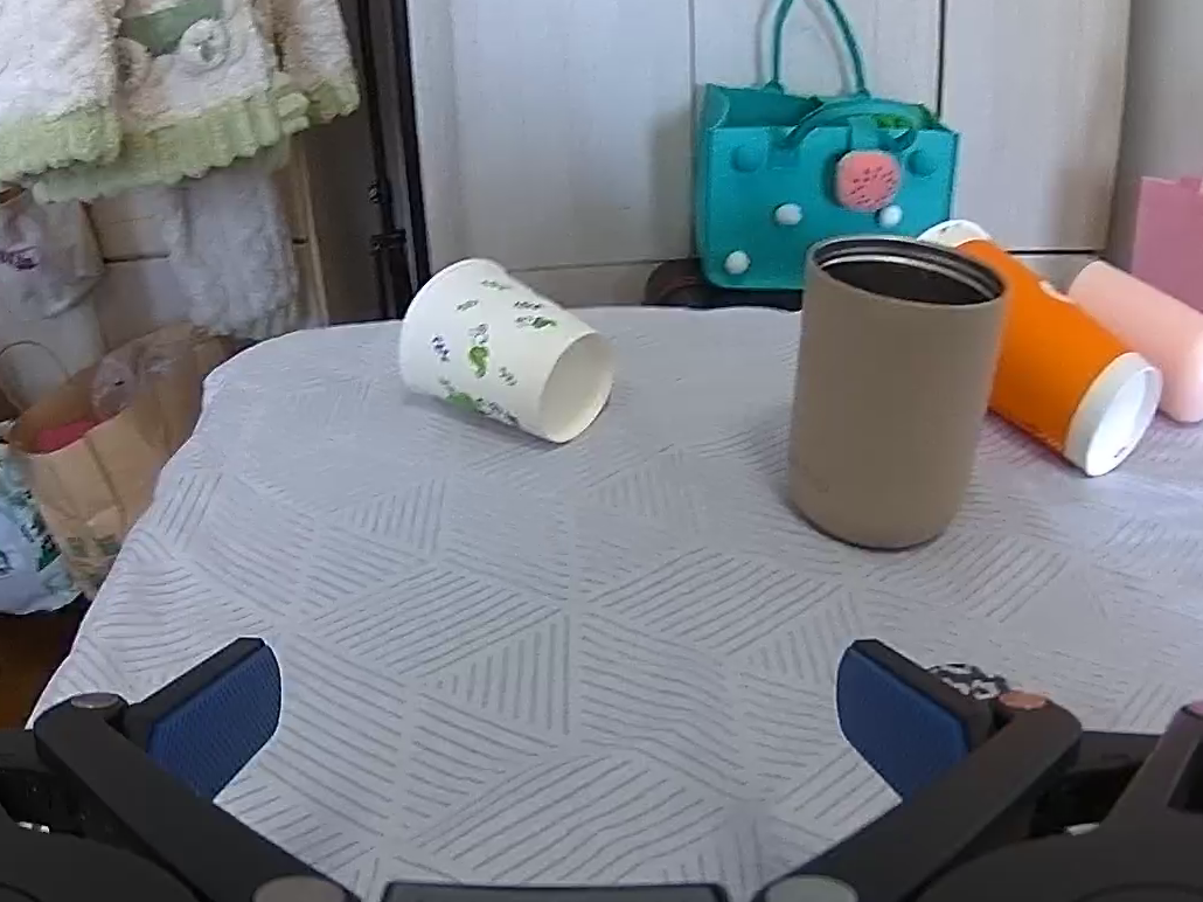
width across the white paper cup seen at (x=489, y=346): 60 mm.
the white paper cup seen at (x=489, y=346) size along longest axis: 97 mm.
lens-to-white paper cup seen at (x=489, y=346) distance: 370 mm.
the white quilted table cover seen at (x=568, y=663) ↔ the teal bag seen at (x=787, y=172) distance: 737 mm.
